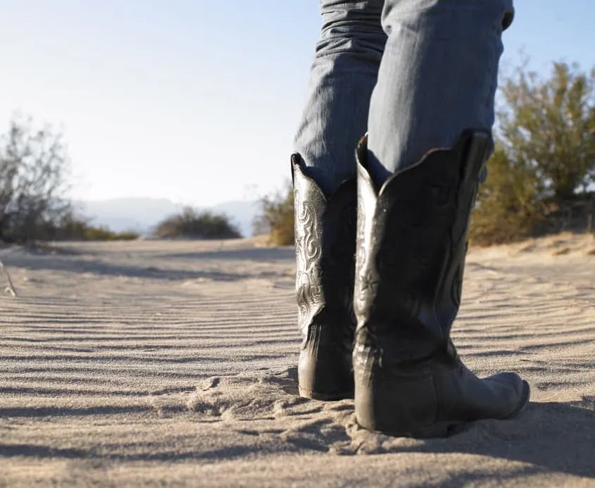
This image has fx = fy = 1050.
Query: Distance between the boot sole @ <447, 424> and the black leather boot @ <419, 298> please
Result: 0.17 metres.
